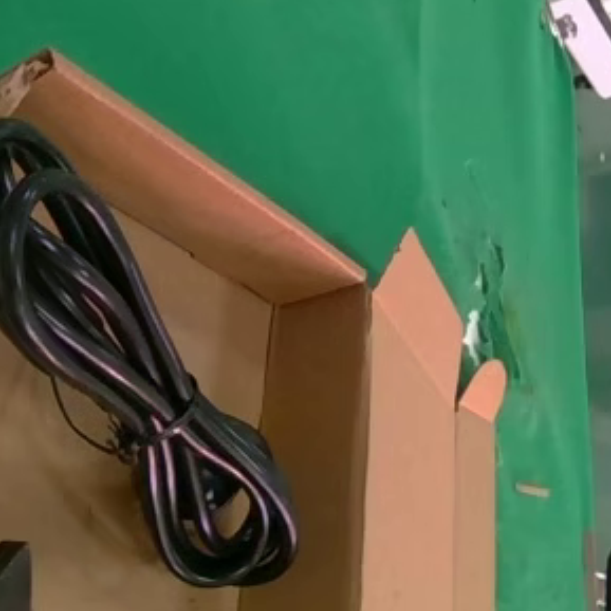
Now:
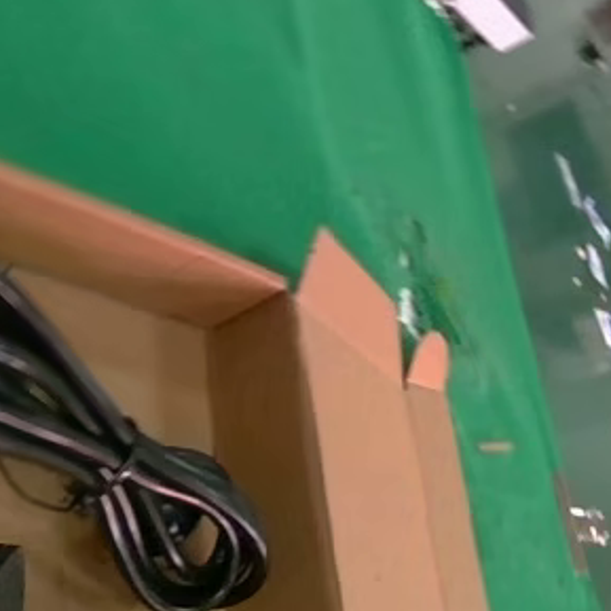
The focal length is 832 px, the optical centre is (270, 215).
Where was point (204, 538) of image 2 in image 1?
[235, 511]
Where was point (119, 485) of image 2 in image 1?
[167, 439]
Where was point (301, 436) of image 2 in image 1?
[351, 433]
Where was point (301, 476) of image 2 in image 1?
[343, 473]
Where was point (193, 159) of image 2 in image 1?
[293, 135]
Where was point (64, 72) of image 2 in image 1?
[186, 22]
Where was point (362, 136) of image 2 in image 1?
[461, 149]
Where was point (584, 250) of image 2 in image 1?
out of view
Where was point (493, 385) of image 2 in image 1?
[542, 428]
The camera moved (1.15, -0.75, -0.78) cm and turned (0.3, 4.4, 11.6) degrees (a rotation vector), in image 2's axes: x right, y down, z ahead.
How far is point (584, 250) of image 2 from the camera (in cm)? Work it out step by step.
Same point in image 1: out of view, so can't triangulate
Depth ≈ 338.0 cm
